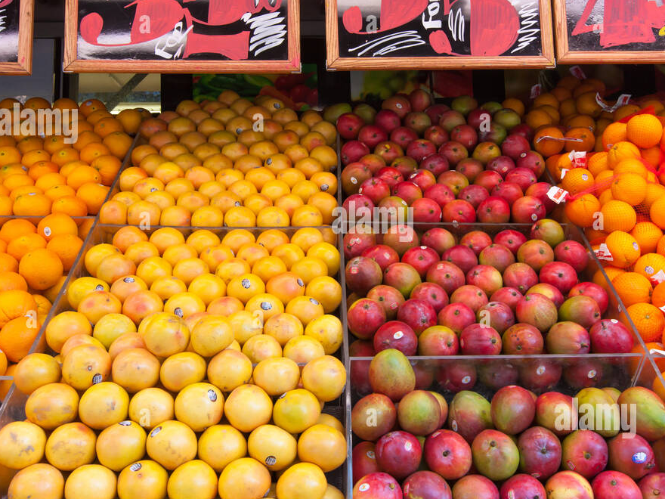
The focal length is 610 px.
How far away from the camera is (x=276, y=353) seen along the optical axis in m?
2.34

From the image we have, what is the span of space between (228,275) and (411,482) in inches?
49.2

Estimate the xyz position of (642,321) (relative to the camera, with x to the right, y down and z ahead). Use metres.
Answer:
(1.43, 0.33, 2.71)

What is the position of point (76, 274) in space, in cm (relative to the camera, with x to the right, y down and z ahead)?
(-118, 12, 290)

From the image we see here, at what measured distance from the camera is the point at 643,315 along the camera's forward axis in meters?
2.72

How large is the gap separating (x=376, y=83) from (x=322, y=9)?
2.19 feet

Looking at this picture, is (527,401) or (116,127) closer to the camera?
(527,401)

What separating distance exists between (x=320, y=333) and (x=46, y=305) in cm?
134

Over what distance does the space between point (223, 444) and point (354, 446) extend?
0.51 meters

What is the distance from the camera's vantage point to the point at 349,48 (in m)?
3.27

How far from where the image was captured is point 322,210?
130 inches

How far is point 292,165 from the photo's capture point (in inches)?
147

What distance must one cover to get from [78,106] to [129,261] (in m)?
2.02

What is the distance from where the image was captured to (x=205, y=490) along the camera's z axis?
1.97 meters

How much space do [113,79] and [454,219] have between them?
3.32 m

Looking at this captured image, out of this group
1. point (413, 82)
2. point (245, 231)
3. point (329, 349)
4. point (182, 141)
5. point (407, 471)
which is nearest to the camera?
point (407, 471)

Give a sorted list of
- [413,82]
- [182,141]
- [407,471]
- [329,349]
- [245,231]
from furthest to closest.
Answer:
[413,82]
[182,141]
[245,231]
[329,349]
[407,471]

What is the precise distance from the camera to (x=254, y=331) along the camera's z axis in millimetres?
2458

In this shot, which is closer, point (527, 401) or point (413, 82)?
point (527, 401)

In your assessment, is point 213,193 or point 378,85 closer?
point 213,193

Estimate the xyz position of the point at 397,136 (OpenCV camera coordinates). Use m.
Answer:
(0.43, -0.73, 3.93)

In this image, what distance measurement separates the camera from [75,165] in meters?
3.62

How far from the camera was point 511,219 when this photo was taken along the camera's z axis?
330 centimetres
